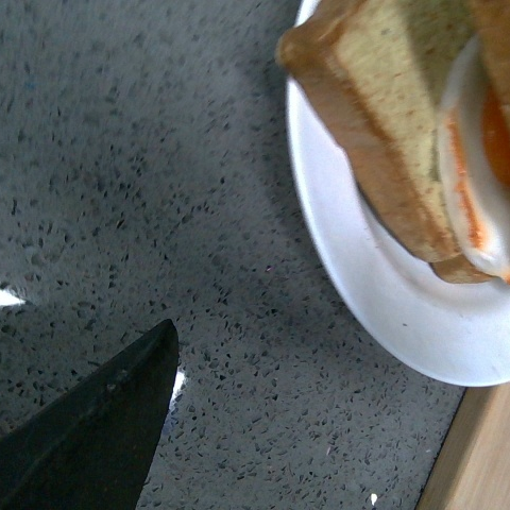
Operator: Lateral shift needed to align the end effector with the plate at pixel column 465, row 335?
Robot: 5.4 centimetres right
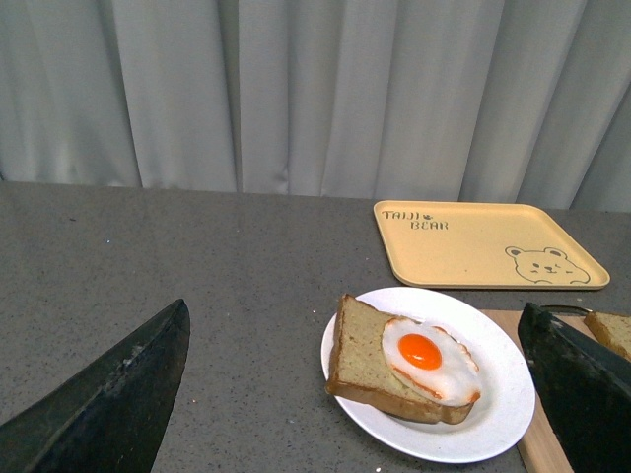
Operator: Lateral shift needed to align the end effector with the plate at pixel column 498, row 419?
Robot: 15.3 centimetres right
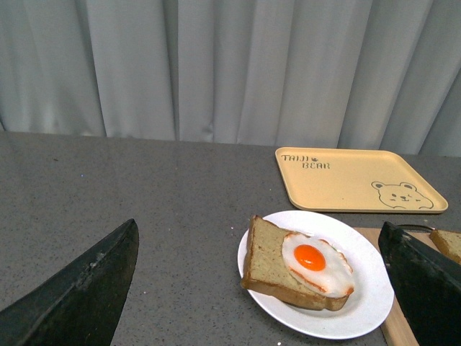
Operator: Lateral shift needed to align the end effector with the plate at pixel column 365, row 310?
Robot: 15.3 centimetres right
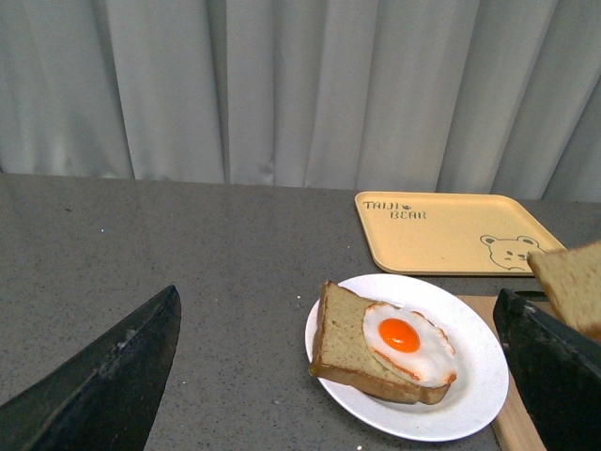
Operator: Lateral shift needed to align the end effector with the plate at pixel column 472, row 403?
Robot: 15.0 centimetres right
